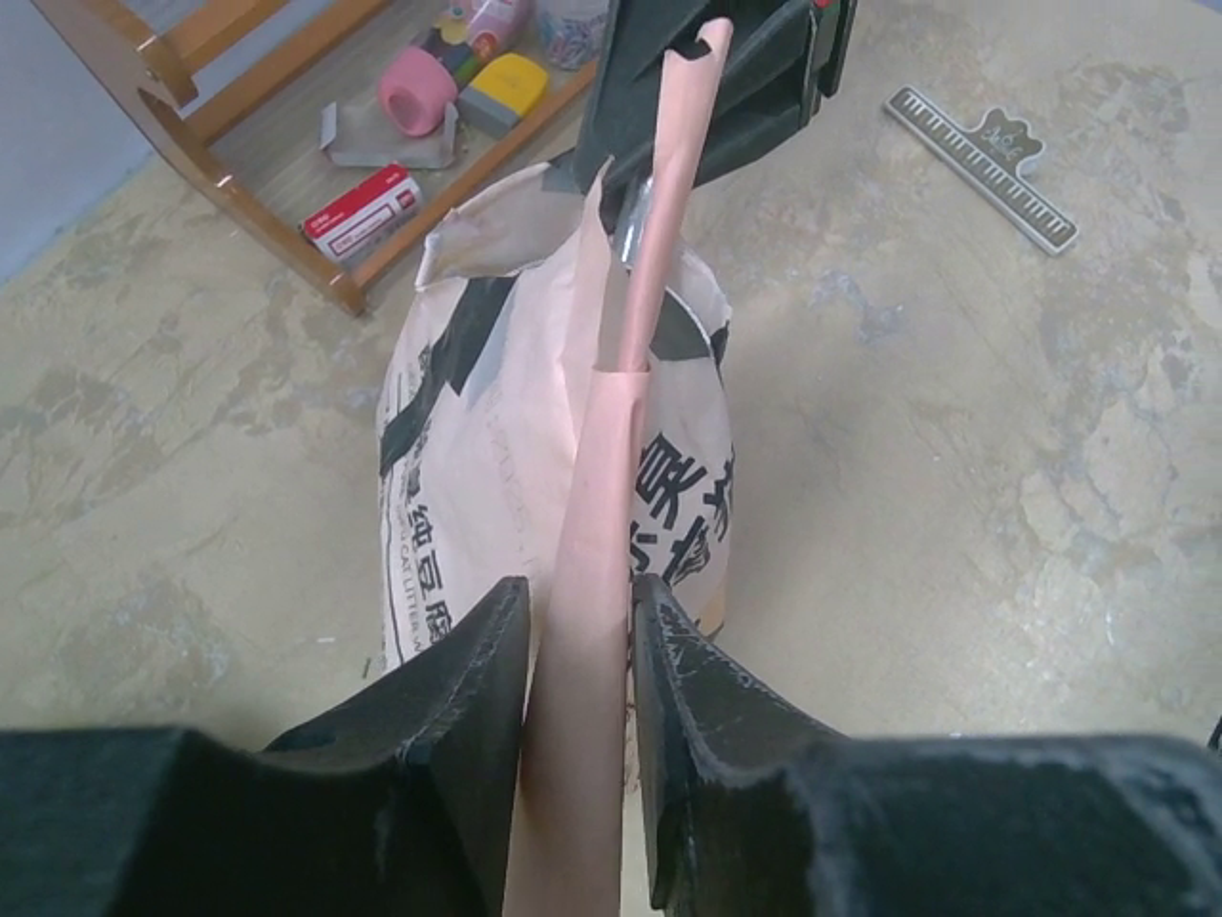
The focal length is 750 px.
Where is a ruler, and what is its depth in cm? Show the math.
Location: (990, 153)
Endpoints: (970, 183), (1024, 121)
Span in pixels = sqrt((1024 - 970)**2 + (183 - 121)**2) = 82 px
Real span ~ 4.9 cm
Depth = focal length * real span / span in pixels = 750 * 4.9 / 82 = 44.8 cm
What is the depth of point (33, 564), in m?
0.40
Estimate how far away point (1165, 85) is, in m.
0.49
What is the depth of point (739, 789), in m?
0.04
